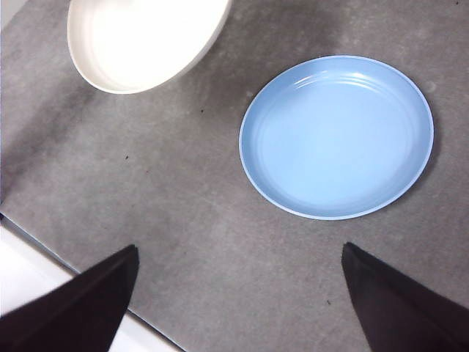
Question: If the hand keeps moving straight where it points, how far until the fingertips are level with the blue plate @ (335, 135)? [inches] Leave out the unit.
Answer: 10.2

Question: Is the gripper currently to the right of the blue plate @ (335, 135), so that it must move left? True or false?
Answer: false

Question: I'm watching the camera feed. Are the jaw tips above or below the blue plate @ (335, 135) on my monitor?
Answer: below

